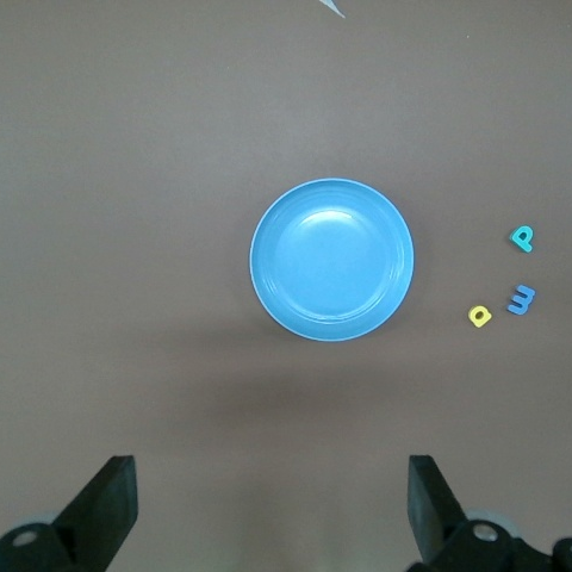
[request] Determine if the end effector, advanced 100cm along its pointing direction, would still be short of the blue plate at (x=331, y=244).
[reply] No
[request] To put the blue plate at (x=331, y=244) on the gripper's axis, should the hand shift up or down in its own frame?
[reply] Up
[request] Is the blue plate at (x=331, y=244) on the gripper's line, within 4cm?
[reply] No
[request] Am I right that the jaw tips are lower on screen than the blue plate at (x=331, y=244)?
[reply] Yes
